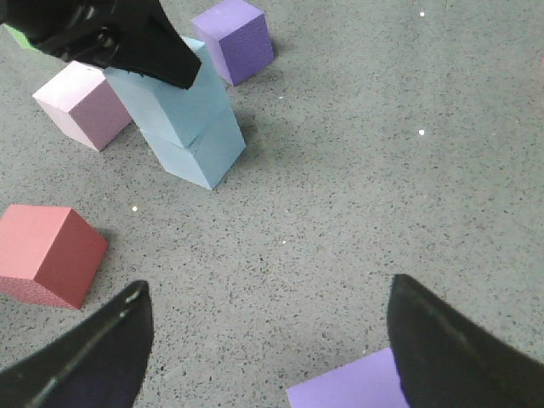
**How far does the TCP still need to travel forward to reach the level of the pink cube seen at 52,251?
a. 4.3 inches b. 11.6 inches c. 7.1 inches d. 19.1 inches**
c

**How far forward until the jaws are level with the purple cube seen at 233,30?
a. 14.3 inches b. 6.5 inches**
a

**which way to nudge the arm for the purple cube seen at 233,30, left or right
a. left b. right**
a

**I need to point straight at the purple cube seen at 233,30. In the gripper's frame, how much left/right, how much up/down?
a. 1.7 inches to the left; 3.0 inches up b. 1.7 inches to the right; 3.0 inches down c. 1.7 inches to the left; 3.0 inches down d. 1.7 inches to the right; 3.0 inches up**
a

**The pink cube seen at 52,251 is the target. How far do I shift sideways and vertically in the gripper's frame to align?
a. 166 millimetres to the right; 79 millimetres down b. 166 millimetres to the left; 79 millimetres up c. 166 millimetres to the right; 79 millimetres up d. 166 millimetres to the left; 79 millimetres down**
d

